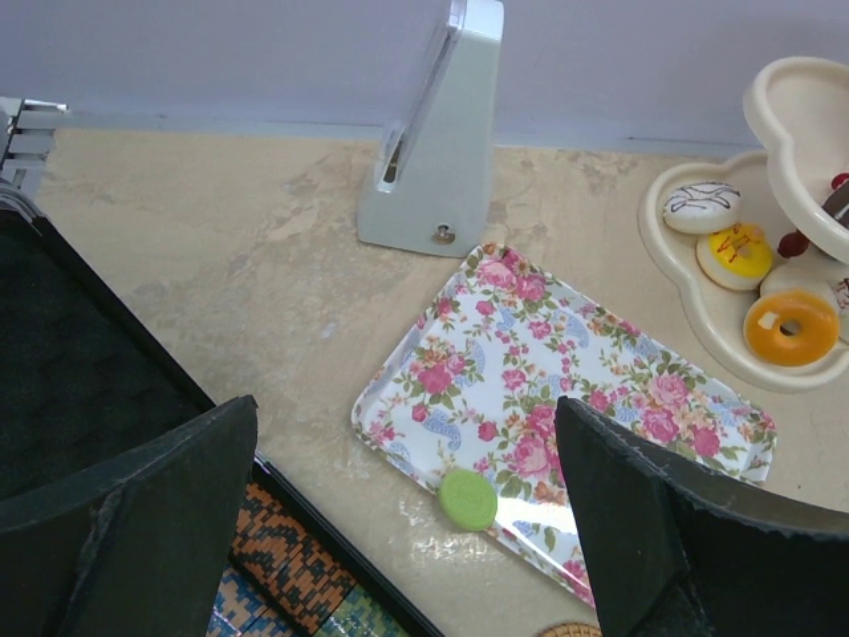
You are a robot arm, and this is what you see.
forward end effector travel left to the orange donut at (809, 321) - 203 mm
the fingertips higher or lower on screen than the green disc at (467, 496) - Higher
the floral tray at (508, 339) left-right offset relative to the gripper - Right by 73 mm
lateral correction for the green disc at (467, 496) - Right
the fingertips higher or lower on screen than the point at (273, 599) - Higher
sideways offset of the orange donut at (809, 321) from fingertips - Right by 325 mm
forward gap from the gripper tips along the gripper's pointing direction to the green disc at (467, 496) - 69 mm
